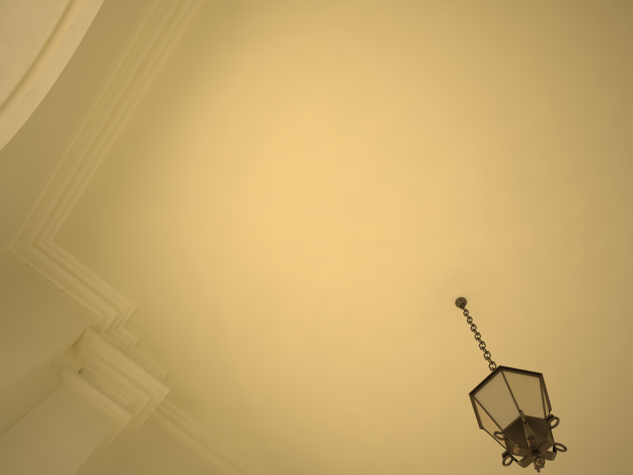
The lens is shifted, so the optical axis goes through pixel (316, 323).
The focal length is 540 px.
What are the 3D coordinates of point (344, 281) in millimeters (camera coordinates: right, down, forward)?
(264, -402, 5090)

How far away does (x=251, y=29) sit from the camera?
14.5 ft

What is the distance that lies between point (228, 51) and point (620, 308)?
13.5 feet

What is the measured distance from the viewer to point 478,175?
4651mm

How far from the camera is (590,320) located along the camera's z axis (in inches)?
197

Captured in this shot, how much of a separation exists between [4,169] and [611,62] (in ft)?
15.4

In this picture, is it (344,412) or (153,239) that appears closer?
(153,239)

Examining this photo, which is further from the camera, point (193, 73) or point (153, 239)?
point (153, 239)

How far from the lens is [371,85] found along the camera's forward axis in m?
4.48

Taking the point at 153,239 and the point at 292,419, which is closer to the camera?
the point at 153,239

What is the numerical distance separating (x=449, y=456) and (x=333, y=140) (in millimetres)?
3365

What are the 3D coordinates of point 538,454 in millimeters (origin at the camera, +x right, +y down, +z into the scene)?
(1128, 665, 2749)

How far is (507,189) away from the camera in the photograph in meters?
4.67

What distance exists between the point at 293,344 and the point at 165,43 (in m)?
2.86

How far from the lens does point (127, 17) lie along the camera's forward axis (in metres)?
3.96

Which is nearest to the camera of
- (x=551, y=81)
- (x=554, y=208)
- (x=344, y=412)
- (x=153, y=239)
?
(x=551, y=81)

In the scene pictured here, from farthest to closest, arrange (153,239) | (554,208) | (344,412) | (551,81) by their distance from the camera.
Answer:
1. (344,412)
2. (153,239)
3. (554,208)
4. (551,81)

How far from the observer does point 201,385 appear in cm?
563

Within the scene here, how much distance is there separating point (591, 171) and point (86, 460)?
4.93m

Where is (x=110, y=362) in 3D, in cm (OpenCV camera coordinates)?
(-192, 36, 504)

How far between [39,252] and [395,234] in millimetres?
3324

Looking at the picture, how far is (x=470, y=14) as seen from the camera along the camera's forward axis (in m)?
4.23

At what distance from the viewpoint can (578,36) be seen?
4219mm
